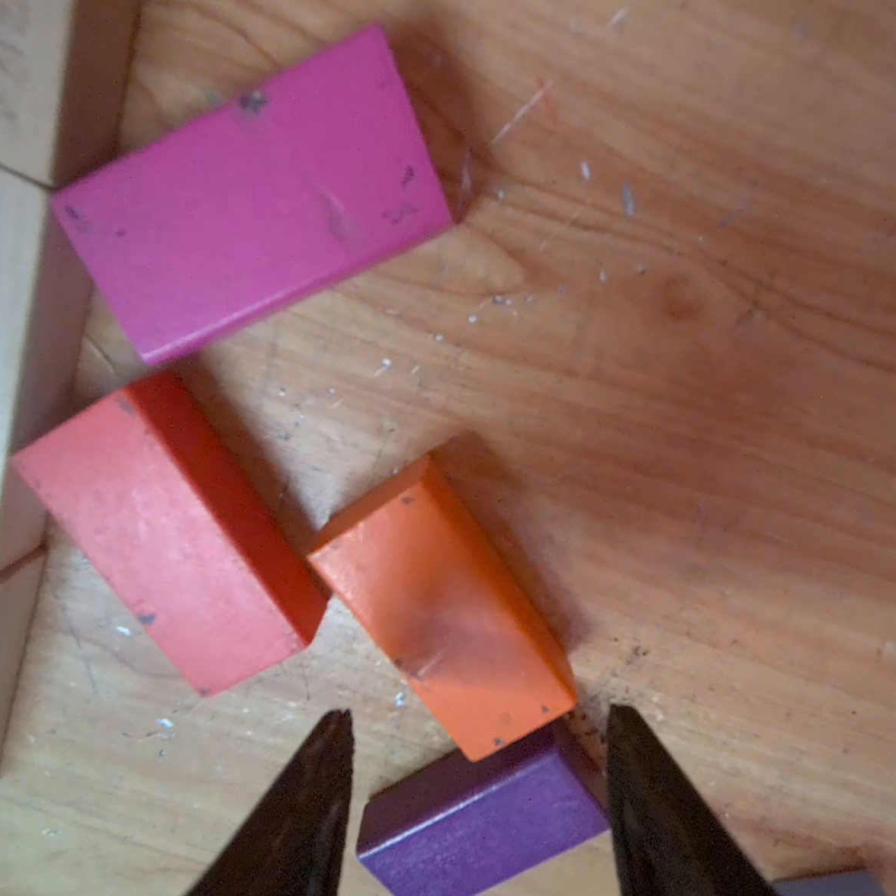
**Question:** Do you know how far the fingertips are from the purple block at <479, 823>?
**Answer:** Looks like 4.8 centimetres.

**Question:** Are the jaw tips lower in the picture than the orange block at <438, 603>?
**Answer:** Yes.

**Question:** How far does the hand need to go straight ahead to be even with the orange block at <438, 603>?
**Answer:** Estimated 2.0 centimetres.

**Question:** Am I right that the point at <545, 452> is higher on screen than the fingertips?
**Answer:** Yes.

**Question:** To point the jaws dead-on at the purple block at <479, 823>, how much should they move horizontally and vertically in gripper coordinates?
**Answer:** It's 0.1 centimetres left and 4.7 centimetres down in the gripper's frame.

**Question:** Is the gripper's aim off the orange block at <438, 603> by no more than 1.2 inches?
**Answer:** Yes

